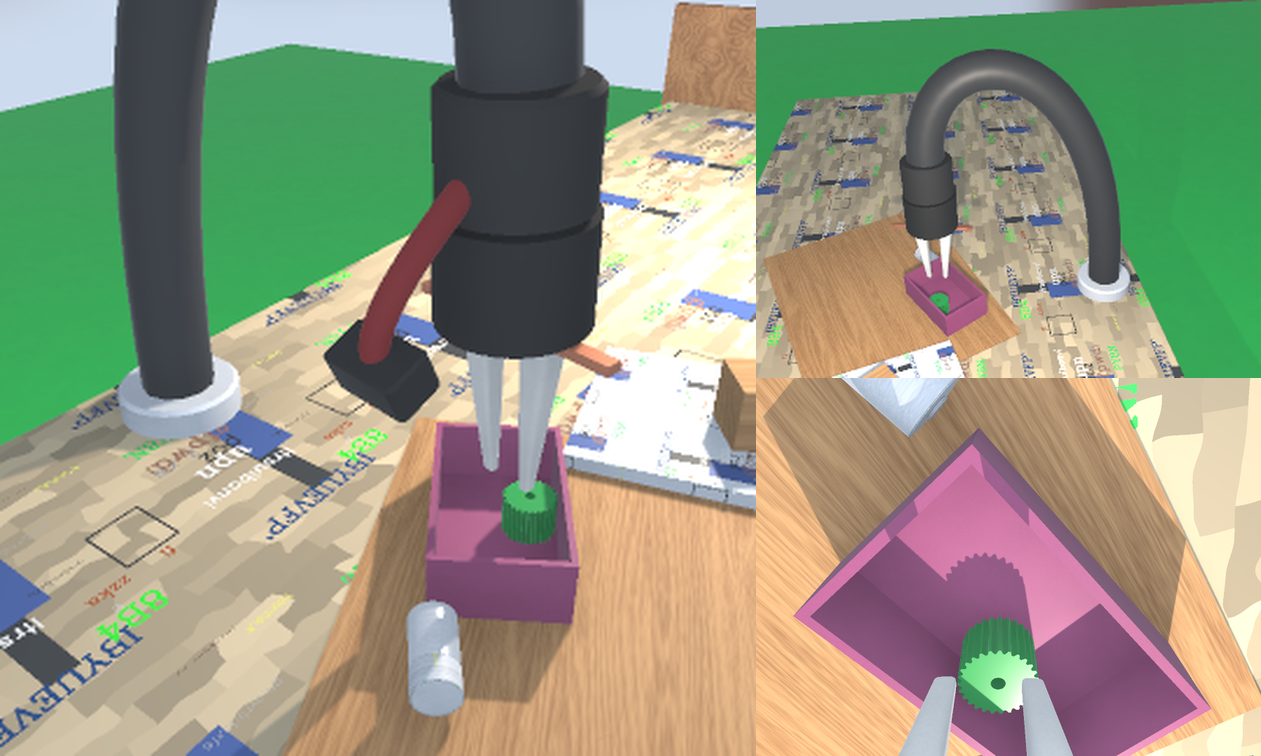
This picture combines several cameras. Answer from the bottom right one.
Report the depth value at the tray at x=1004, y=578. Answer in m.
about 0.162 m

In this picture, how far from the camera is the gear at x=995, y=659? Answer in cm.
about 15.0 cm

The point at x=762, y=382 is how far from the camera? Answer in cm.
about 13.2 cm

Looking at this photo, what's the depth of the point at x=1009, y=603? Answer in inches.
about 6.6 in

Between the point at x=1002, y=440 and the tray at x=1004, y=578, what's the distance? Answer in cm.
about 5.4 cm

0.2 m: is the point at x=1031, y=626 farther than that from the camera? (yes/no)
no

